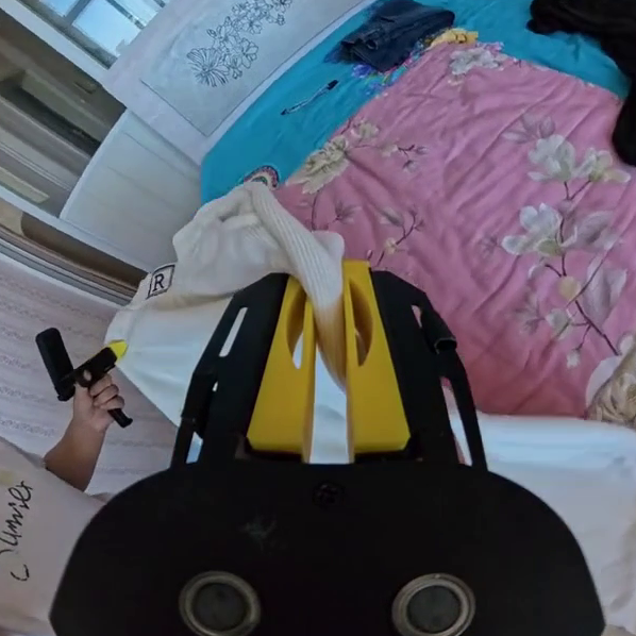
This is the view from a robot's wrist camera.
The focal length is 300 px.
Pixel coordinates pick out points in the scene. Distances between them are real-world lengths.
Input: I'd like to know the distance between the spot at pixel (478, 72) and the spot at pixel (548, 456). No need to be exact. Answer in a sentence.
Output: Taking depth into account, the spot at pixel (478, 72) and the spot at pixel (548, 456) are 0.60 meters apart.
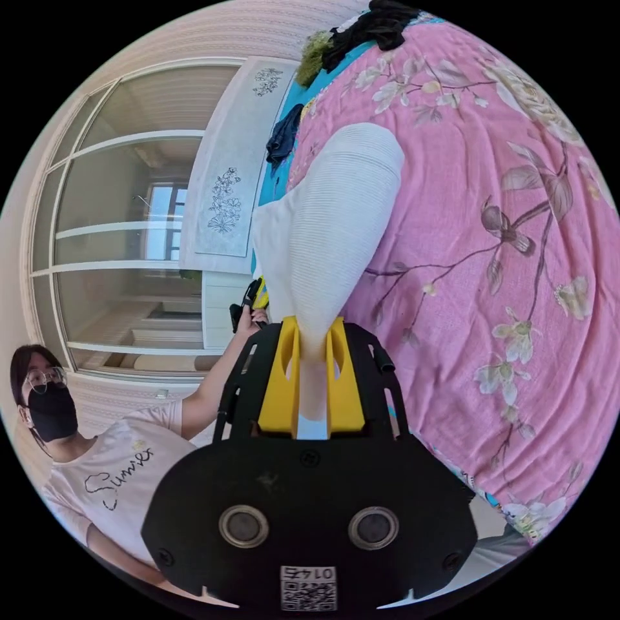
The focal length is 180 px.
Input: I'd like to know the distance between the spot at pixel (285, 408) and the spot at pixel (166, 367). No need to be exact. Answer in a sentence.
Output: Taking depth into account, the spot at pixel (285, 408) and the spot at pixel (166, 367) are 1.62 meters apart.
